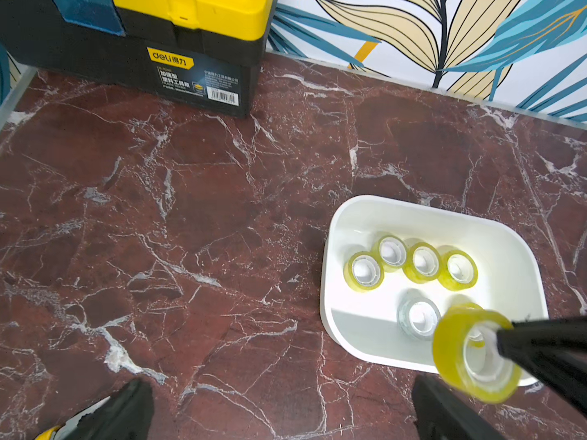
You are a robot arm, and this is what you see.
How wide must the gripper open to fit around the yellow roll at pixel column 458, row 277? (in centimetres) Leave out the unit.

5.0

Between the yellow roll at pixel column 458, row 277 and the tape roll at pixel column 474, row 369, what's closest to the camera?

tape roll

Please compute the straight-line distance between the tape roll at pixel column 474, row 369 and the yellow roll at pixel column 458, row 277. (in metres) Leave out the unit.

0.229

